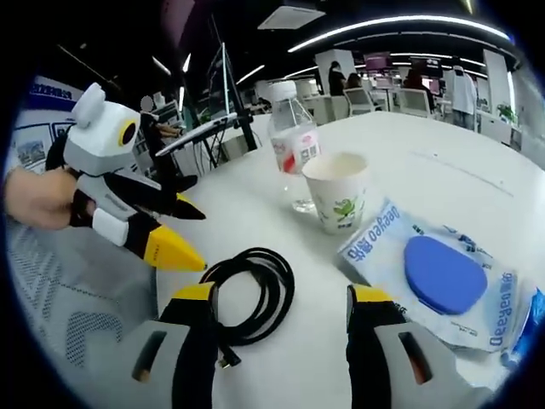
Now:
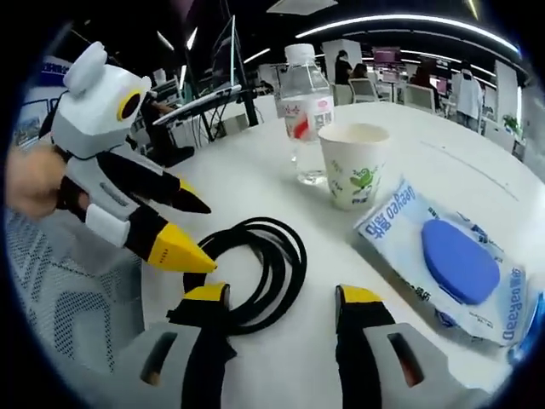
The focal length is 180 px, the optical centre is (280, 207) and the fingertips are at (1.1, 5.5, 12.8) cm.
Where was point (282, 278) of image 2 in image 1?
[278, 298]
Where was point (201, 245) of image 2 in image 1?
[210, 271]
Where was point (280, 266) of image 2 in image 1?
[275, 287]
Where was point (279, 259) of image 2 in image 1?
[275, 282]
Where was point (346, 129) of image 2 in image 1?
[328, 162]
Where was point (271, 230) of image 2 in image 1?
[268, 258]
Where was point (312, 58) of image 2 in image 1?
[295, 94]
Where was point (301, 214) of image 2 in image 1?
[295, 240]
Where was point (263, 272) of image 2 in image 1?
[261, 293]
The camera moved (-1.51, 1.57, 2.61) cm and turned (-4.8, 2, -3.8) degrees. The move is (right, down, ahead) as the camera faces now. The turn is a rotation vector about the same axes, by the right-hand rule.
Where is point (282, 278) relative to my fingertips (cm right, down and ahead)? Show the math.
Same point in image 1: (278, 298)
Lens distortion: too large to triangulate
Depth ≈ 12.9 cm
Right of the camera ≈ 0.2 cm
Down from the camera ≈ 5.4 cm
From the fingertips = (right, down, depth) − fingertips = (0.2, 5.4, 12.9) − (1.1, 5.5, 12.8) = (-0.9, -0.1, 0.1) cm
Is that point where the fingertips would close? yes
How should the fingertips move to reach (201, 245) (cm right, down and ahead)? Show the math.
Same point in image 1: (210, 271)
Lens distortion: small
With the camera's turn undone = (210, 271) rotated by (4.8, -2, 3.8) degrees = (201, 250)
Shift in y = 250 − 245 = 5 px, too small to triangulate
Depth ≈ 16.3 cm
Right of the camera ≈ -7.8 cm
Down from the camera ≈ 3.8 cm
From the fingertips = (right, down, depth) − fingertips = (-7.8, 3.8, 16.3) − (1.1, 5.5, 12.8) = (-8.9, -1.7, 3.5) cm
Is that point where the fingertips would close? no
